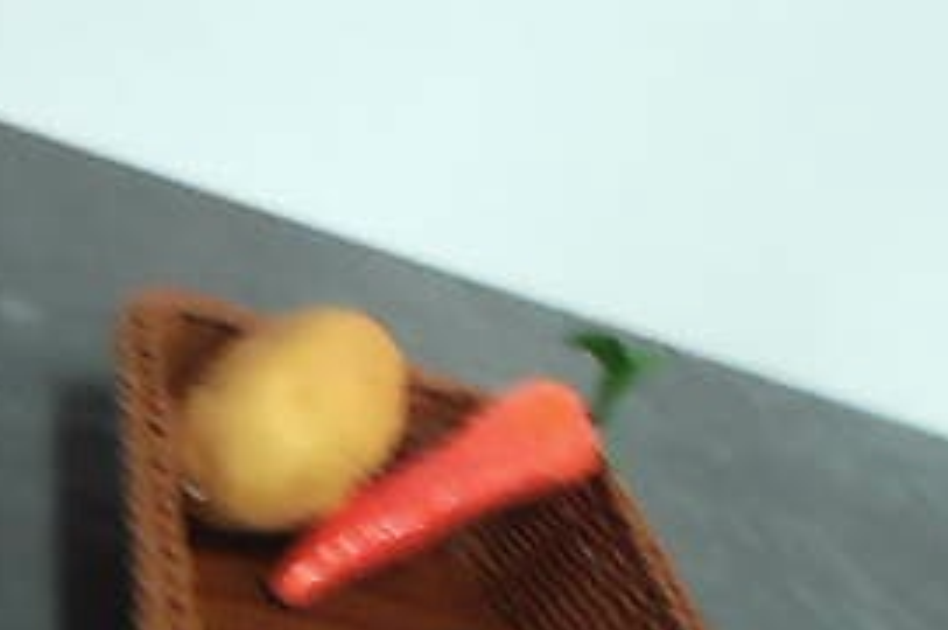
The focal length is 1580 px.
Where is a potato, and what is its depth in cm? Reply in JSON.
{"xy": [295, 411], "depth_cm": 48.5}
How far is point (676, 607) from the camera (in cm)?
51.5
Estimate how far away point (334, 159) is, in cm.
83.4
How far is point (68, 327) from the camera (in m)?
0.624
